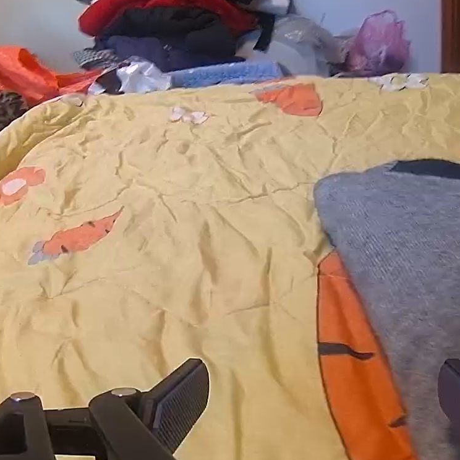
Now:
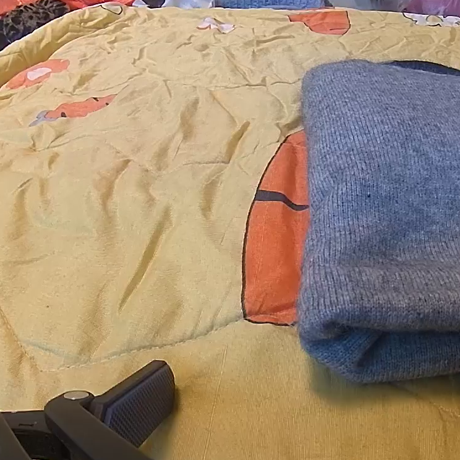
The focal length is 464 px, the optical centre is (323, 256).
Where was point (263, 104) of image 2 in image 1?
[277, 223]
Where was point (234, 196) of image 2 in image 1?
[295, 351]
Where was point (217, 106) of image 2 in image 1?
[230, 230]
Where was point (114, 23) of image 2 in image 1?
[78, 118]
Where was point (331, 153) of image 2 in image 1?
[403, 316]
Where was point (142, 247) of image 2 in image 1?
[228, 426]
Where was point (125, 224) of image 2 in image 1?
hidden
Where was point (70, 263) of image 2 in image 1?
hidden
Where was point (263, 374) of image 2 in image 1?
out of view
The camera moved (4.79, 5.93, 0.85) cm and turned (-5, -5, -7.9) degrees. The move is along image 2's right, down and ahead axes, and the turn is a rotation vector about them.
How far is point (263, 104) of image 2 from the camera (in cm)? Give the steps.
Match in image 1: (277, 223)
Lens distortion: too large to triangulate
Depth ≈ 34.3 cm
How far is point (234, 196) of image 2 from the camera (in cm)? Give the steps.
Match in image 1: (295, 351)
Lens distortion: small
With the camera's turn undone = (295, 351) rotated by (5, 5, 7.9) degrees = (326, 307)
Disparity in y = 307 - 196 = 111 px
Pixels from centre = 307 - 256 = 51 px
Depth = (focal length × move down - pixels from centre × move ahead) / disparity = (464 × 5.93 - 51 × 0.85) / 111 = (2751.52 - 43.35) / 111 = 2708.17 / 111 = 24.4 cm
